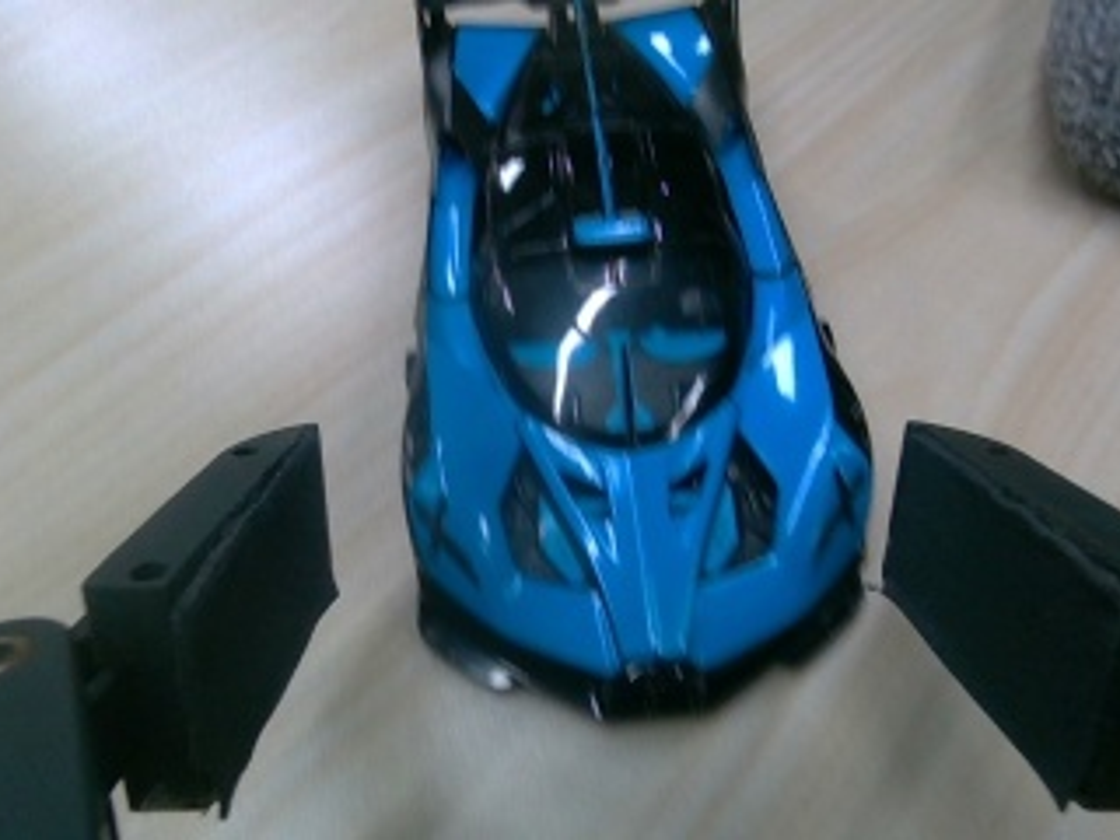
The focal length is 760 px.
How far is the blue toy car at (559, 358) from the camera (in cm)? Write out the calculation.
Physical size ≈ 6.5 cm
Edges: (411, 358), (834, 358)
Size in pixels = 834 - 411 = 423 px
Depth = focal length × physical size / size in pixels = 760 × 6.5 / 423 = 11.7 cm
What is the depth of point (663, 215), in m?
0.125
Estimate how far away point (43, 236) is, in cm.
17.4
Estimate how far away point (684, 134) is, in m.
0.135
